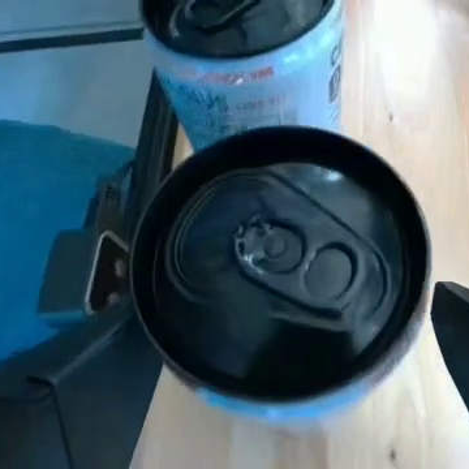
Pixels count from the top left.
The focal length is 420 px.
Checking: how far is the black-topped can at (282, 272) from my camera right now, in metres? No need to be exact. The black-topped can at (282, 272) is at a depth of 0.09 meters.
